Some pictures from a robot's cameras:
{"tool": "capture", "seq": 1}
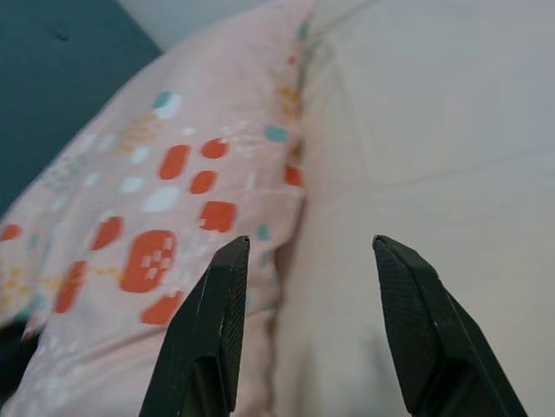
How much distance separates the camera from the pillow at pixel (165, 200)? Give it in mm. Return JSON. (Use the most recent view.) {"answer_mm": 269}
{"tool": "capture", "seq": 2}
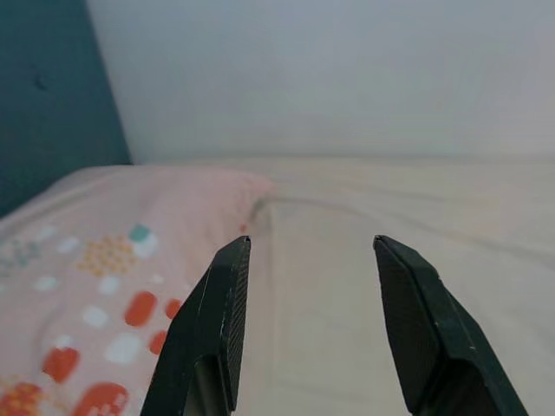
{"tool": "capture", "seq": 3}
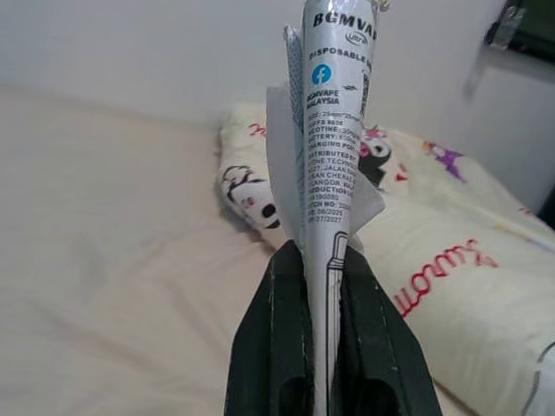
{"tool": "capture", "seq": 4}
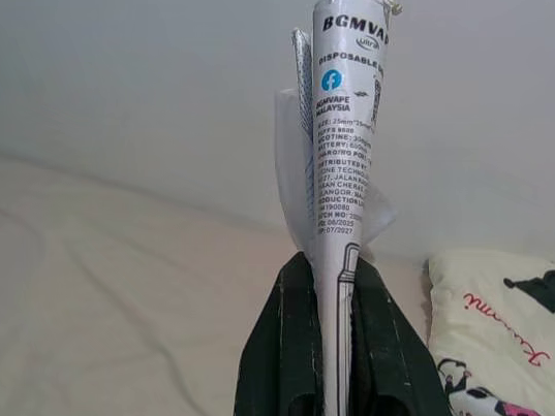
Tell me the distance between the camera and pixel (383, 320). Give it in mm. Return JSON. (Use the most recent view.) {"answer_mm": 75}
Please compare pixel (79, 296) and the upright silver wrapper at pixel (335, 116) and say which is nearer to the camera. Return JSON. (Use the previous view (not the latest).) {"answer": "upright silver wrapper at pixel (335, 116)"}
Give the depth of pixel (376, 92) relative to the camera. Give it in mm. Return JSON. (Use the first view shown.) {"answer_mm": 395}
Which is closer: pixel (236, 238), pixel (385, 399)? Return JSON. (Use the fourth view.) {"answer": "pixel (385, 399)"}
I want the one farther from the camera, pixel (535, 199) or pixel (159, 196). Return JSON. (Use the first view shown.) {"answer": "pixel (159, 196)"}
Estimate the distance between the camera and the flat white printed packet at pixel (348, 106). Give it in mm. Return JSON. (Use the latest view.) {"answer_mm": 93}
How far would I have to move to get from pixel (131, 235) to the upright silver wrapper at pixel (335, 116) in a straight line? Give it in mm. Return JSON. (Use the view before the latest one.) {"answer_mm": 431}
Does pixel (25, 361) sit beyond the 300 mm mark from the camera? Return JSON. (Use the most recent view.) {"answer": true}
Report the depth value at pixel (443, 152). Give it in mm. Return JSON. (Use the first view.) {"answer_mm": 286}
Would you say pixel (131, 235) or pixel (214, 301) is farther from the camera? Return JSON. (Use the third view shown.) {"answer": "pixel (131, 235)"}
